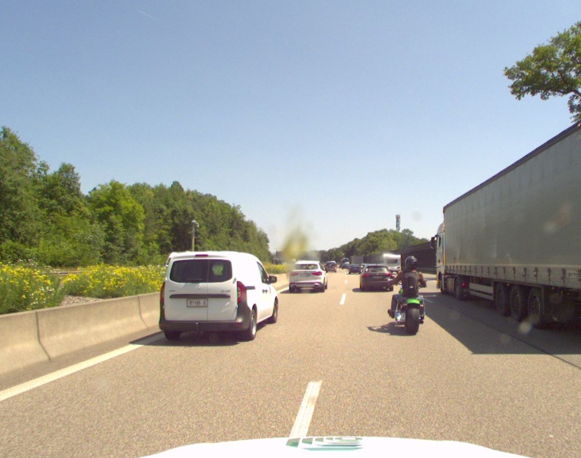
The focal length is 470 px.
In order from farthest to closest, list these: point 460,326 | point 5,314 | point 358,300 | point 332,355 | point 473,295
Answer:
1. point 358,300
2. point 473,295
3. point 460,326
4. point 5,314
5. point 332,355

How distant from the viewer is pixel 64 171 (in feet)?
230

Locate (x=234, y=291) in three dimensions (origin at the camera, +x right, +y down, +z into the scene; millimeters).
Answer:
(-959, 1109, 8358)

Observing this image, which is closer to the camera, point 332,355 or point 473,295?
point 332,355

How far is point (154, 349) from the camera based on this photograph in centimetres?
858

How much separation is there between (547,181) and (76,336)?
9.68 m

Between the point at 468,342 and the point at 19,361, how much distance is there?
24.4 ft

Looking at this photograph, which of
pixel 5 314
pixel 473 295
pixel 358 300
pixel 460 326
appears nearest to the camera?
pixel 5 314

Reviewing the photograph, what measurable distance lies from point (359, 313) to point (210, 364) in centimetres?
748

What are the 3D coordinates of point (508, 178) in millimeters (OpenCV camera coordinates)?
(5824, -1315, 12263)

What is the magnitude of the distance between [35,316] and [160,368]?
221cm

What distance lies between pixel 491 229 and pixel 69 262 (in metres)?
48.8

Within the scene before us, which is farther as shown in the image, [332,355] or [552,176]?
[552,176]

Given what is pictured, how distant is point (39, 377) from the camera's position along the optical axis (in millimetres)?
6676

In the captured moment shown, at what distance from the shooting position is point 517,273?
37.4ft

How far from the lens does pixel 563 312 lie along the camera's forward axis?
931 cm

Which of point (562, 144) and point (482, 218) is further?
point (482, 218)

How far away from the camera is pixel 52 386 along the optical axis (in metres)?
5.99

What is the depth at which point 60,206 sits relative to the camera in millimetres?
70698

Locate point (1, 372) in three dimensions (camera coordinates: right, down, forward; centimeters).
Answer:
(-389, 195, 652)

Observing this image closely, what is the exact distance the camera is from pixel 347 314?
13.8 meters

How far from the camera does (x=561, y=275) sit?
28.9 feet

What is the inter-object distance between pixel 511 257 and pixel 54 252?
51.3 meters
